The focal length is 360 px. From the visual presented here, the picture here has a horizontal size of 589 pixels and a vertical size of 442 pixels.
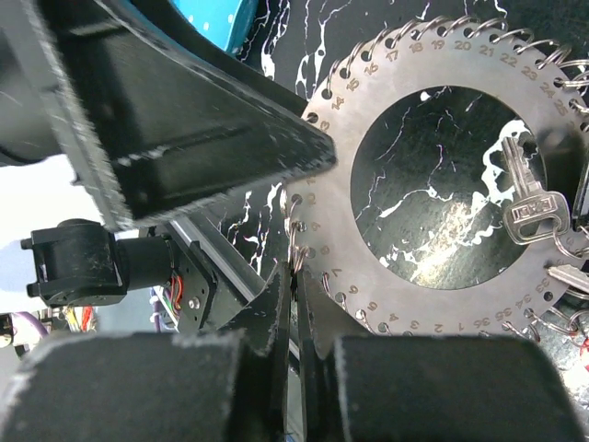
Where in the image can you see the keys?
(527, 204)

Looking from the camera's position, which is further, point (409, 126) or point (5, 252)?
point (5, 252)

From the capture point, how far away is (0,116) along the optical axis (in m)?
0.137

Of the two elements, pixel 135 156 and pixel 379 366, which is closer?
pixel 379 366

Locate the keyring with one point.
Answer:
(442, 66)

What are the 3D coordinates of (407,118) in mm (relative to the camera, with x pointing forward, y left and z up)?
(224, -68, 66)

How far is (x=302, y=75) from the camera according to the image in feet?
0.942

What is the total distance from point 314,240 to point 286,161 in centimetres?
3.3

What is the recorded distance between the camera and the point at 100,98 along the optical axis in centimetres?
11.3

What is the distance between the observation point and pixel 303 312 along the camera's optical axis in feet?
0.306

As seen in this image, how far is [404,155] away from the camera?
0.745ft

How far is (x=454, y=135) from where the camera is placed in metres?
0.204

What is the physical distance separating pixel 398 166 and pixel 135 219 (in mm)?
165

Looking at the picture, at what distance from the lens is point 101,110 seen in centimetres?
11.3

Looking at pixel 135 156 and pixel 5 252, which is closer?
pixel 135 156

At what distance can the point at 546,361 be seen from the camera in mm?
33

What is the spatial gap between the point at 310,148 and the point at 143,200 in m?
0.063

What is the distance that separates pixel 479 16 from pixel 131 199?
198 millimetres

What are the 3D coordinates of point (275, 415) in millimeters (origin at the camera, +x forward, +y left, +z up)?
(61, 4, -33)
